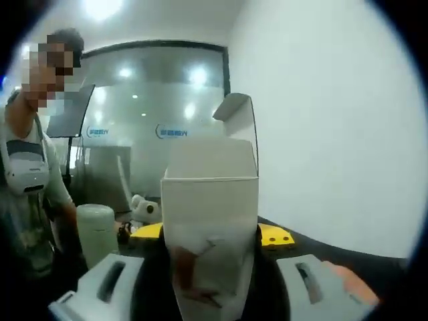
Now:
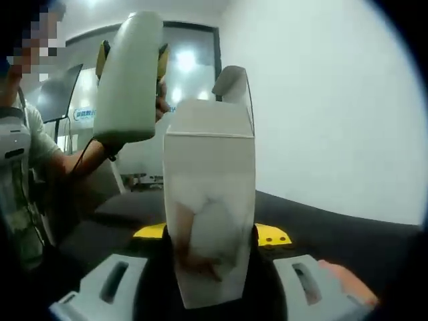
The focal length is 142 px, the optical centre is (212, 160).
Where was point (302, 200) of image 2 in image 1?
[300, 229]
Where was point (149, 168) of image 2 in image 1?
[158, 188]
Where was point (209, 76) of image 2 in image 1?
[218, 98]
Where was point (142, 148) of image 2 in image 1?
[152, 169]
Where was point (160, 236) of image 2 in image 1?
on the gripper
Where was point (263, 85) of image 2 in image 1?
[269, 111]
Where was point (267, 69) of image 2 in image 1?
[272, 95]
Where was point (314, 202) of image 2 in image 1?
[311, 232]
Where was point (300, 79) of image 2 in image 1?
[304, 108]
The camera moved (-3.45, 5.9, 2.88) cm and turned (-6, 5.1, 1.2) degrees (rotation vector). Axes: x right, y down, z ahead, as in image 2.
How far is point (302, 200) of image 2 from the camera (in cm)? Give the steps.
Match in image 1: (300, 229)
Lens distortion: too large to triangulate
Depth ≈ 42.3 cm
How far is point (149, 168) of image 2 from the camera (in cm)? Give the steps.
Match in image 1: (158, 188)
Lens distortion: too large to triangulate
Depth ≈ 91.4 cm
